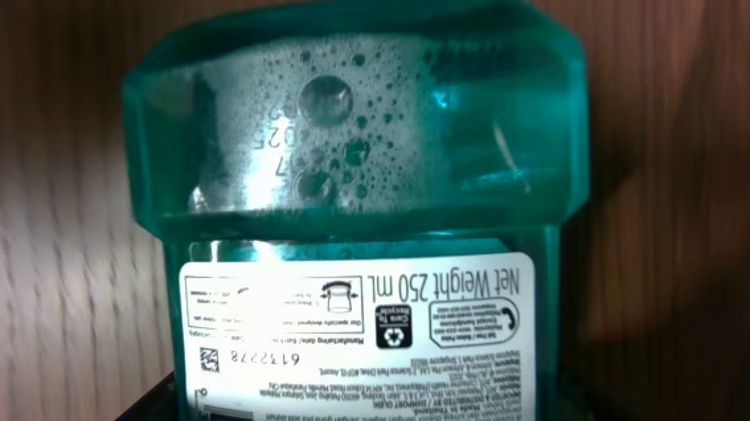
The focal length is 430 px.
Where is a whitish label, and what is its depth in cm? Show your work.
Position in the image: (361, 358)
Opposite edges: (187, 369), (534, 364)
Span in the image = √((534 - 187)² + (369 - 364)²) = 347 px
Physical span ≈ 5.1 cm
Depth = focal length × physical span / span in the image = 430 × 5.1 / 347 = 6.3 cm
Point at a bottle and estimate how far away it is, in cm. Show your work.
Position in the image: (356, 131)
Opposite edges: (160, 238), (558, 238)
Span in the image = 558 - 160 = 398 px
Physical span ≈ 5.9 cm
Depth = focal length × physical span / span in the image = 430 × 5.9 / 398 = 6.4 cm
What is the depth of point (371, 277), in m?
0.06
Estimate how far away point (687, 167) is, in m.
0.09
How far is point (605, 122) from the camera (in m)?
0.09
